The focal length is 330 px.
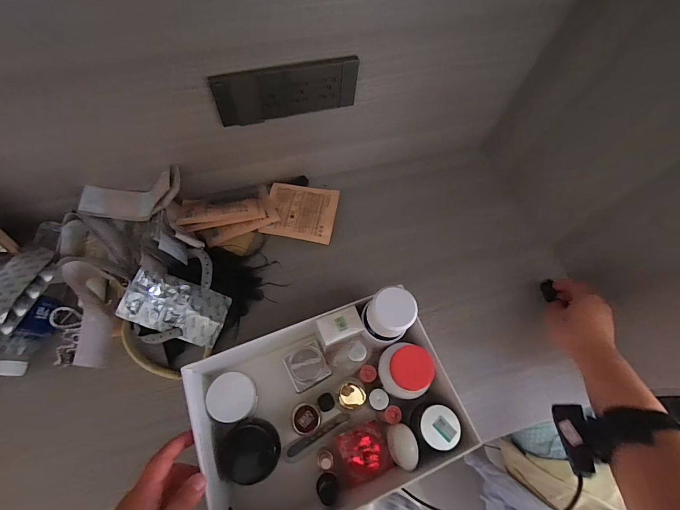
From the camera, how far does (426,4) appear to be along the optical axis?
482mm

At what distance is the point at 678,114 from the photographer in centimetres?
36.8

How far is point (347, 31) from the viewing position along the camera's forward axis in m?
0.508

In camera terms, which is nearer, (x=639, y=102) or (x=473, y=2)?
(x=639, y=102)

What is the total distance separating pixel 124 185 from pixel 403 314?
1.630 ft

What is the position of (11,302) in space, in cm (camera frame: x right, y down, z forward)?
(-43.4, 6.2, 42.2)

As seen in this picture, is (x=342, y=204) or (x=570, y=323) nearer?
(x=570, y=323)

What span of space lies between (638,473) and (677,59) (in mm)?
428

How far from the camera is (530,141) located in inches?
20.51

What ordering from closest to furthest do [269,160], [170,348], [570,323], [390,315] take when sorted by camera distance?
[390,315] < [570,323] < [170,348] < [269,160]

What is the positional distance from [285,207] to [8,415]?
1.559 feet

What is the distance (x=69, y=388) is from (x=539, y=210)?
29.94 inches

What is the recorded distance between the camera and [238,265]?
511mm

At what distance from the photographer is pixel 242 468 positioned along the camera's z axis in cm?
40.5

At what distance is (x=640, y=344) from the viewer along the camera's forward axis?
0.495 metres

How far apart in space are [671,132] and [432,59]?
12.64 inches

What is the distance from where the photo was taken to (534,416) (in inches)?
19.64

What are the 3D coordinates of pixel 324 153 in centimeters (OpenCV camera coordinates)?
(-2.9, -18.8, 60.0)

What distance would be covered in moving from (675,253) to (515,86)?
31.4cm

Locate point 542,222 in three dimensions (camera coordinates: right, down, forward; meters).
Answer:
(0.335, -0.054, 0.551)

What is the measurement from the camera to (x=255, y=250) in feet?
1.818

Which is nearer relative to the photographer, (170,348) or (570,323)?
(570,323)

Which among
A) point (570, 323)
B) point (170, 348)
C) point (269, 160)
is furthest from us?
point (269, 160)
